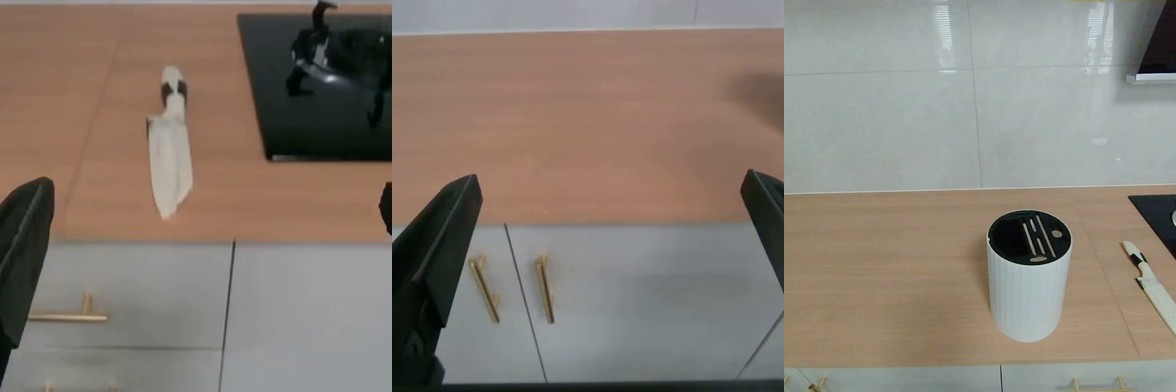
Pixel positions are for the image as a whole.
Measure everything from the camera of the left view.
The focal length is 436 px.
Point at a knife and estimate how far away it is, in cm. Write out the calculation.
Position in the image: (169, 161)
Edge pixels: (147, 143), (187, 140)
Size in the image = sqrt((187 - 147)^2 + (143 - 140)^2) = 40 px
Actual size: about 4.2 cm
Distance = focal length * actual size / size in the image = 436 * 4.2 / 40 = 45.8 cm
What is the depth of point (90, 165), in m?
0.46
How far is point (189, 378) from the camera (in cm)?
63.8
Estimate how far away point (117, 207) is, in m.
0.42
